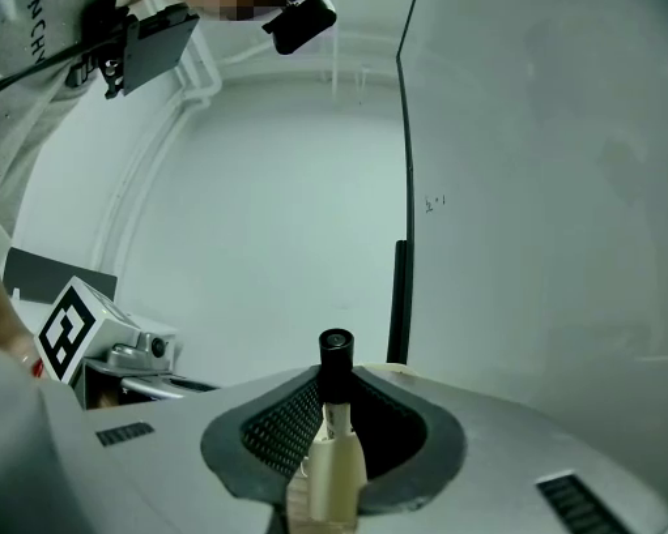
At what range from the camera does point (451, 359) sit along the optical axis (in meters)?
0.14

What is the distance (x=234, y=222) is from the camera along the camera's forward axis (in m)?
1.46

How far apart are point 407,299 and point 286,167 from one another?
5.475ft

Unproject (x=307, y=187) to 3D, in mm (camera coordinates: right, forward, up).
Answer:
(-211, 1521, 645)

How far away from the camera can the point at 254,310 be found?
1.33 m

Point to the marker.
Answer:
(334,448)

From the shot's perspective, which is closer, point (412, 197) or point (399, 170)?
point (412, 197)

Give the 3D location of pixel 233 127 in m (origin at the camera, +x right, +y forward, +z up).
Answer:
(-1.059, 1.687, 1.472)

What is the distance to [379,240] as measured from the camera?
4.681ft

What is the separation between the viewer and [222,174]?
5.118 feet

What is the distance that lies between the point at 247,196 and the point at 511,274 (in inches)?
68.31

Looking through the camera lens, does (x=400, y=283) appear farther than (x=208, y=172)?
No

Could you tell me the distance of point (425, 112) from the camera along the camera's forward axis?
238 mm

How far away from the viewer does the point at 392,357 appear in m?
0.24

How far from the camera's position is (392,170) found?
155.8 cm

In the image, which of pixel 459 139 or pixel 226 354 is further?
pixel 226 354

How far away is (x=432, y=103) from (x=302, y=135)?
1802mm

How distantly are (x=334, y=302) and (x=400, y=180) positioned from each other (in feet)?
3.73
